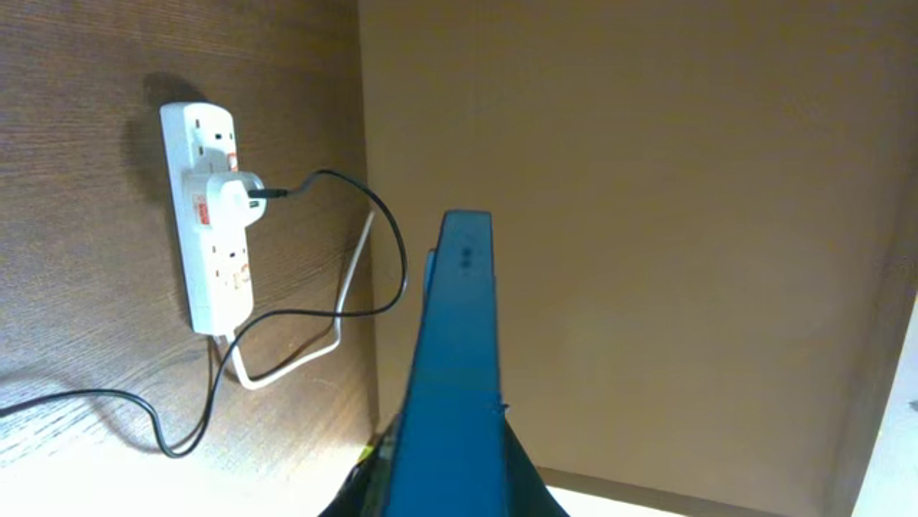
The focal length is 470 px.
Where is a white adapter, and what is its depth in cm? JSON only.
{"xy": [215, 207], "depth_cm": 37.2}
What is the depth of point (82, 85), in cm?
31.6
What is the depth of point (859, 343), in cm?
66.6
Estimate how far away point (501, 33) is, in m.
0.67
